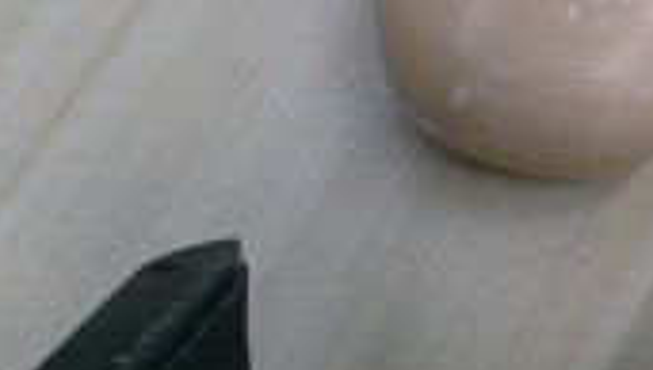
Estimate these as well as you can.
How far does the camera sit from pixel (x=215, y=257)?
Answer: ~93 millimetres
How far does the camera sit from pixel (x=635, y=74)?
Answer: ~109 millimetres
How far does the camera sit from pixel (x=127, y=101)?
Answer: ~150 millimetres
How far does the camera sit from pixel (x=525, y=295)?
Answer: ~128 millimetres
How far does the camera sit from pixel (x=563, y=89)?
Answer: ~111 millimetres
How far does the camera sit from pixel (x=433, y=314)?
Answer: ~130 millimetres
